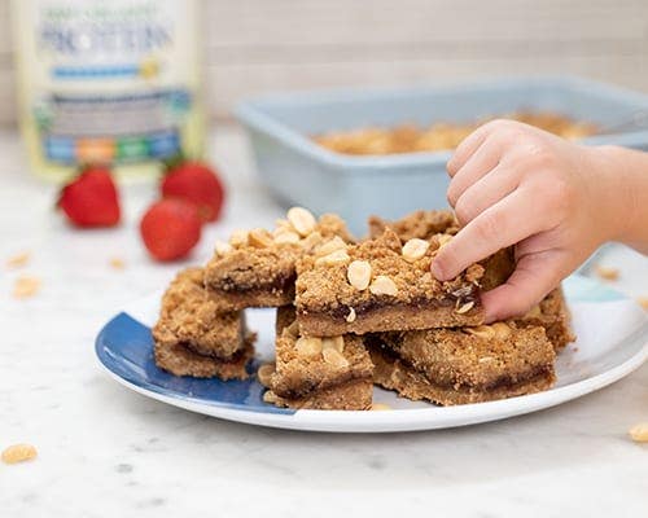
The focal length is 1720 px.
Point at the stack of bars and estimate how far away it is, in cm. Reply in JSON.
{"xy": [359, 316], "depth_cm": 65.7}
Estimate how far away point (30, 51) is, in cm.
99.7
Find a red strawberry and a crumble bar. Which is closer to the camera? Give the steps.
Red strawberry: pixel (195, 187), depth ~ 96.1 cm
Crumble bar: pixel (386, 289), depth ~ 65.5 cm
Depths: 65.5 < 96.1
Closer to the camera: crumble bar
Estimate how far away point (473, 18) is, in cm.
119.2
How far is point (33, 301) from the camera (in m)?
0.821
